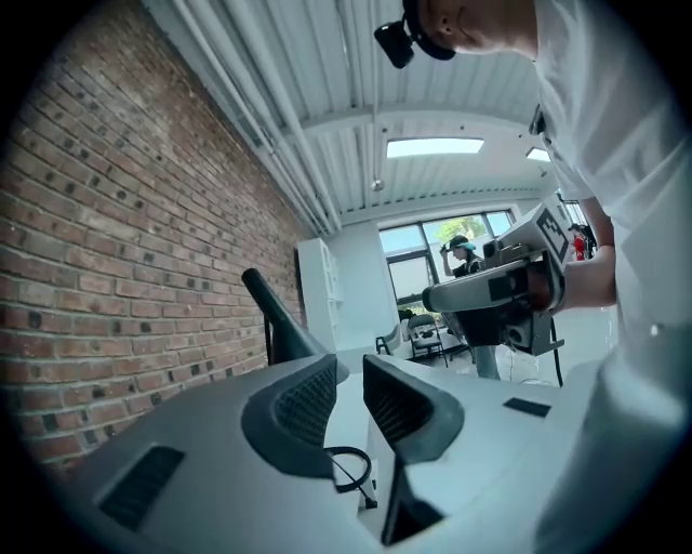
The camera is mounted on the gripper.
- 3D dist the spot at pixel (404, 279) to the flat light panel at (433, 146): 2.27 metres
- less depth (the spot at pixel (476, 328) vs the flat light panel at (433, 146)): The spot at pixel (476, 328)
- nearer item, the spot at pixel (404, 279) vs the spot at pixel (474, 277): The spot at pixel (474, 277)
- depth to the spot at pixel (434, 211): 2.85 metres
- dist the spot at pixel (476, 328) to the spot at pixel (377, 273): 2.72 metres
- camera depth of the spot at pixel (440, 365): 2.03 metres
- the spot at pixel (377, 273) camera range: 2.83 metres
